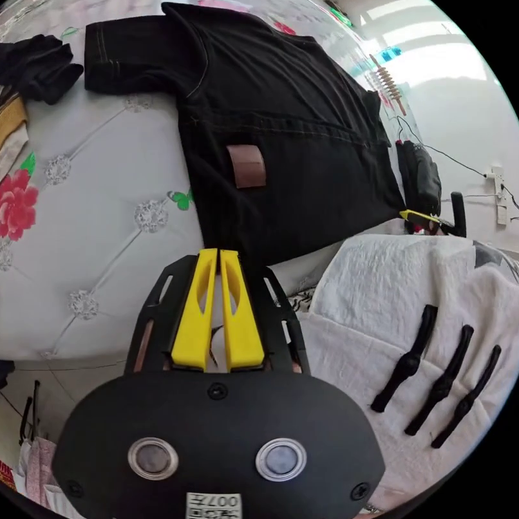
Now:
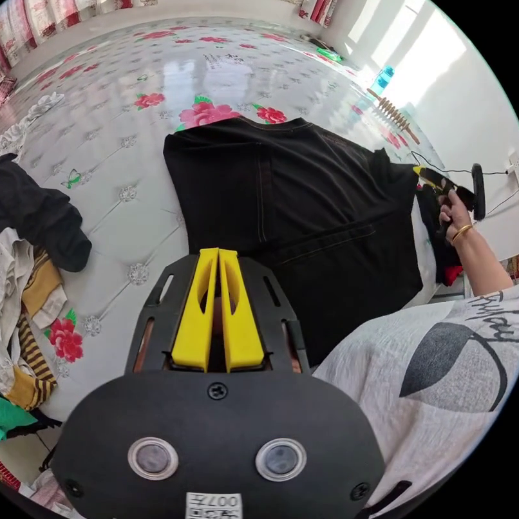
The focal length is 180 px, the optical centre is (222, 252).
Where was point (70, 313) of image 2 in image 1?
[28, 161]
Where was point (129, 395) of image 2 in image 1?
on the gripper
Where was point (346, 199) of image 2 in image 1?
[345, 109]
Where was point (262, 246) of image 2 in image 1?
[278, 108]
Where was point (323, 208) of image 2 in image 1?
[327, 106]
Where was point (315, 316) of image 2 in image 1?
[323, 190]
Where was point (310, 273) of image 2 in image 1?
[319, 148]
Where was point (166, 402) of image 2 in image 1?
on the gripper
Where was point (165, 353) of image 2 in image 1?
on the gripper
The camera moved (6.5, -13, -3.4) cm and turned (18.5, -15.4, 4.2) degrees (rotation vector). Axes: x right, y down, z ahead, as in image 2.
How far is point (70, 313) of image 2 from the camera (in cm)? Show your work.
Match in image 1: (28, 161)
Lens distortion: too large to triangulate
Estimated depth ≈ 21.1 cm
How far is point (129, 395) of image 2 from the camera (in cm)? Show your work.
Match in image 1: it moves with the camera, so can't triangulate
Estimated depth ≈ 4.2 cm
